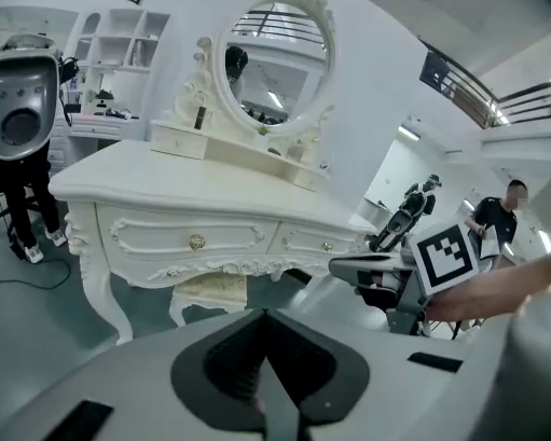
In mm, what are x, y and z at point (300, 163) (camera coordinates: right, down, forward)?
(115, -264, 727)

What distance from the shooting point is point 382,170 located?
3.107 metres

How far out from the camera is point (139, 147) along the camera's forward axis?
40.2 centimetres

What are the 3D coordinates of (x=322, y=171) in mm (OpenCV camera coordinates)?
(253, -259, 838)

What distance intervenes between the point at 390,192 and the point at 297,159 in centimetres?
344.9

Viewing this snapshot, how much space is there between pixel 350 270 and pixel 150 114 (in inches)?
69.50

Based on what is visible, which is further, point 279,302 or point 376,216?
point 376,216

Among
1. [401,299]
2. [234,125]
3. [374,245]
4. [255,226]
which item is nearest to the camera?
[401,299]

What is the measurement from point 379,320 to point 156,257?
1.834m

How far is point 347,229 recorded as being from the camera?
0.510 metres

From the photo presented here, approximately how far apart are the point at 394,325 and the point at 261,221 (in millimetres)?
319

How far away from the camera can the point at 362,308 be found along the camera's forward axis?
134.4 cm

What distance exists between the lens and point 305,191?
26.80 inches

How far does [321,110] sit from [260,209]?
2.089 feet

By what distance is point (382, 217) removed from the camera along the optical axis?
3.045 meters

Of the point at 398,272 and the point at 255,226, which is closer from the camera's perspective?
the point at 398,272

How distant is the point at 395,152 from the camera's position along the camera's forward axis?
292.7 centimetres

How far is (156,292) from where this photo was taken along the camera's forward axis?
73.9 cm

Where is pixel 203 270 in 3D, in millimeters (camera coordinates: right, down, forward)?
(-178, 122, 369)

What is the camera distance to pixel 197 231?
0.996 feet

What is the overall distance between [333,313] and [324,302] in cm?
11.9

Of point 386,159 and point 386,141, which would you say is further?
point 386,159

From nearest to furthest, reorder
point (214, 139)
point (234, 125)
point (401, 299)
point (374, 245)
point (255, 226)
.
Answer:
point (401, 299), point (255, 226), point (214, 139), point (234, 125), point (374, 245)
